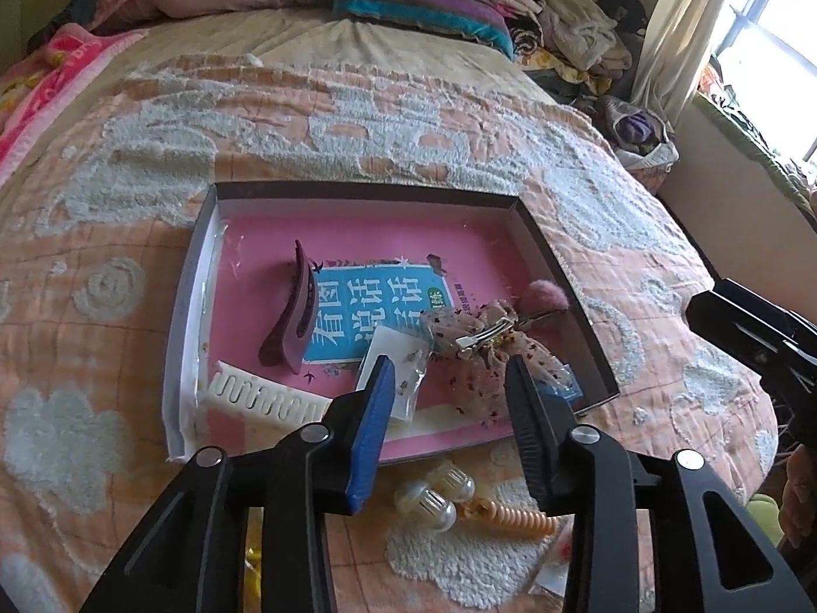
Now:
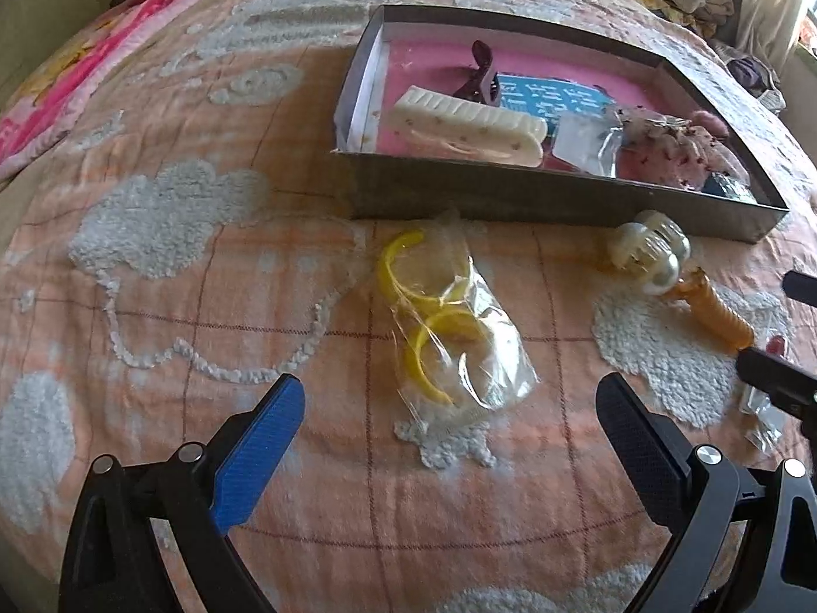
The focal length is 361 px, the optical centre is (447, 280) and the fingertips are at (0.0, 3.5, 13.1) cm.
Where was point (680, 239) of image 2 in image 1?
[463, 484]
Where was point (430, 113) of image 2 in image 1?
[232, 407]
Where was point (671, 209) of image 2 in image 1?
[458, 455]
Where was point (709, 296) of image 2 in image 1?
[495, 515]
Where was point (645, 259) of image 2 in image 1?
[423, 513]
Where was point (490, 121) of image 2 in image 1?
[280, 415]
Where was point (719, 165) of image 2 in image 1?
[536, 372]
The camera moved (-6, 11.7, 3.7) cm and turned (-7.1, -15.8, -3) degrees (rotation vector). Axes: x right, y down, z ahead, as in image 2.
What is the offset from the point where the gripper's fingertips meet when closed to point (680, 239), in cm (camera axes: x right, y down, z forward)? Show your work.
In image 1: (463, 484)
Lens distortion: too large to triangulate
Depth ≈ 15.1 cm
Right of the camera ≈ 11.5 cm
Down from the camera ≈ -2.0 cm
From the fingertips = (right, down, depth) − fingertips = (11.5, -2.0, 15.1) − (0.0, 3.5, 13.1) = (11.5, -5.5, 2.0) cm
Is that point where the fingertips would close? no
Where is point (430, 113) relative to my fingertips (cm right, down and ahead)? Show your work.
In image 1: (232, 407)
Lens distortion: too large to triangulate
Depth ≈ 15.2 cm
Right of the camera ≈ -0.8 cm
Down from the camera ≈ -7.6 cm
From the fingertips = (right, down, depth) − fingertips = (-0.8, -7.6, 15.2) − (0.0, 3.5, 13.1) = (-0.8, -11.1, 2.1) cm
Is that point where the fingertips would close? no
